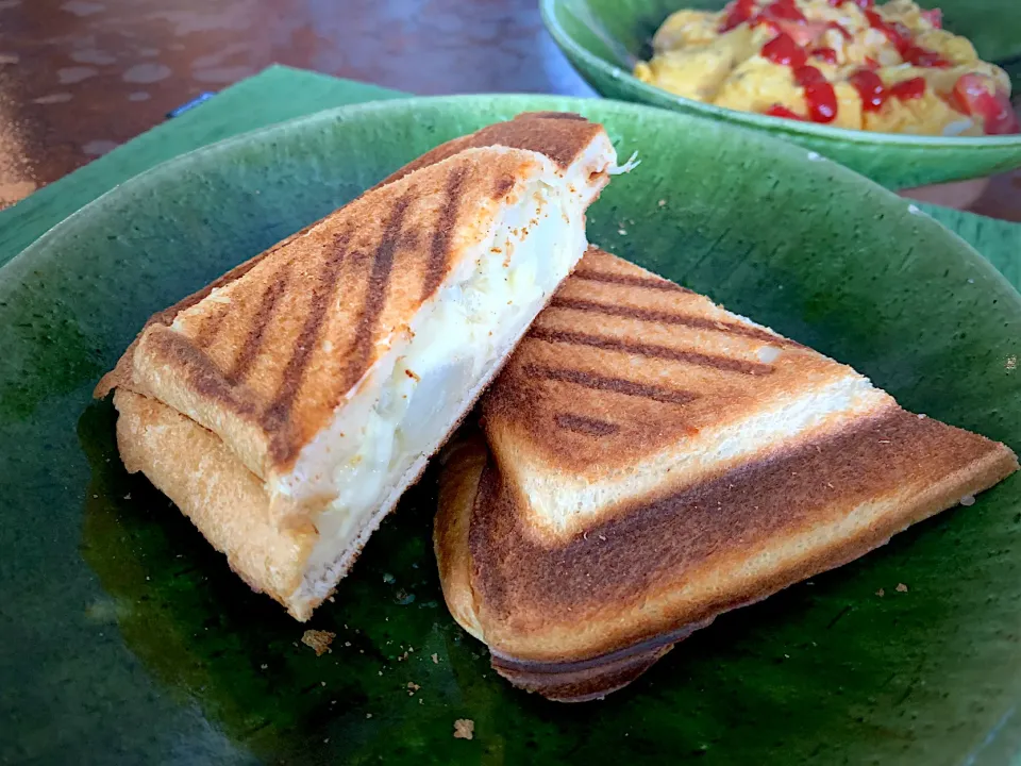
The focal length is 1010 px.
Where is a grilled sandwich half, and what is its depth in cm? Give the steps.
Location: (352, 352)
Edge pixels: (182, 510), (599, 127)
Size in the image = √((599 − 182)² + (510 − 127)²) = 566 px
Real size ≈ 11.5 cm
Depth = focal length × real size / size in the image = 1010 × 11.5 / 566 = 20.5 cm
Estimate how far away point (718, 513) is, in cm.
19.3
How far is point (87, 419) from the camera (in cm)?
21.1
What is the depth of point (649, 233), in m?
0.27
